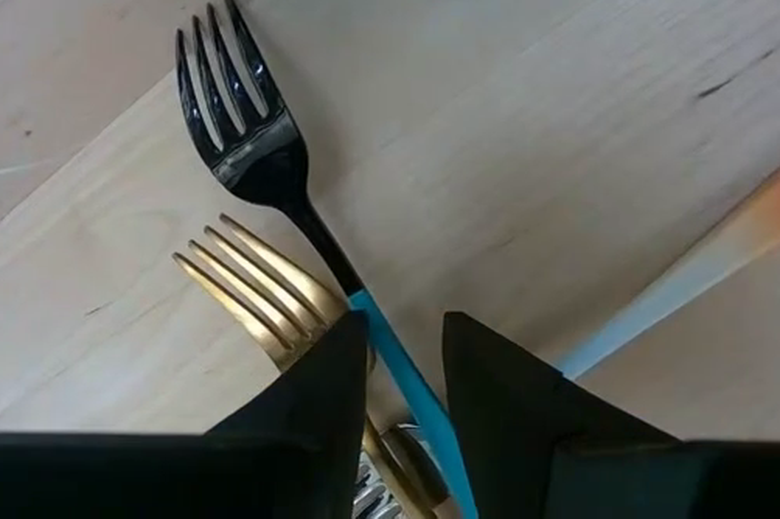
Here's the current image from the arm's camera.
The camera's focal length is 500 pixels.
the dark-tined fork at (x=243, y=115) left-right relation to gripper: left
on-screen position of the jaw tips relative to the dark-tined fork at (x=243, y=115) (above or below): below
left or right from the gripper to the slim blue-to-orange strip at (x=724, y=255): right
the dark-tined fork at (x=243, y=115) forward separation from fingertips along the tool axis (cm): 1.6
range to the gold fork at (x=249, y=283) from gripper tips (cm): 3.9
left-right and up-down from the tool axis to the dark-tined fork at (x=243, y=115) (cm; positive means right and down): (-3.5, -4.4)
